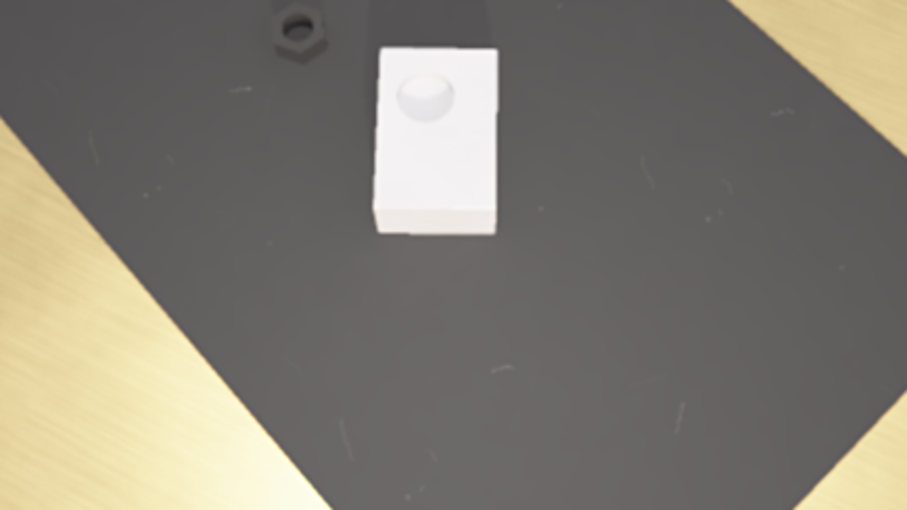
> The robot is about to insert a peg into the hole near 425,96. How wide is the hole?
3 cm.
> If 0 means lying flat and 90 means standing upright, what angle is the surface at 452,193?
0 deg.
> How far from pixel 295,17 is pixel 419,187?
12 cm.
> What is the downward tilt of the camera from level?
72 deg.
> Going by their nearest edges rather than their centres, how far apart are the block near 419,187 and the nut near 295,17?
3 cm.
